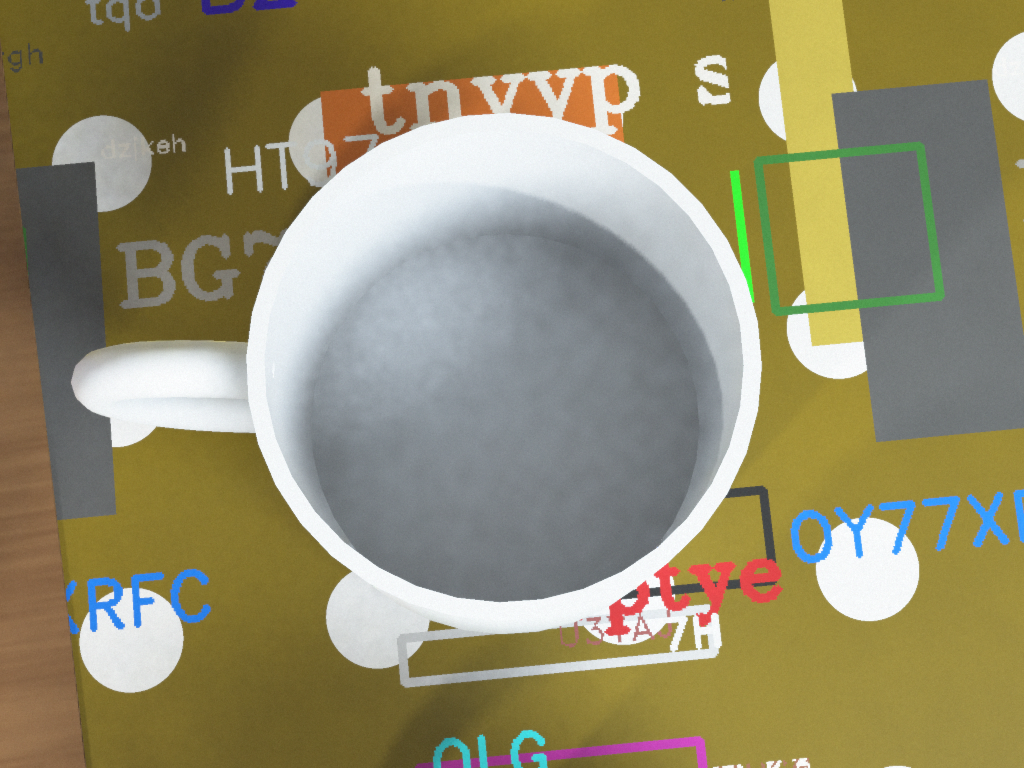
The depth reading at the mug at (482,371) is 15 inches.
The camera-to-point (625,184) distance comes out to 13 inches.
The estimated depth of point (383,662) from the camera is 15 inches.
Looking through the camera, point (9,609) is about 15 inches away.
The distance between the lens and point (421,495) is 15 inches.
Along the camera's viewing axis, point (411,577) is 15 inches out.
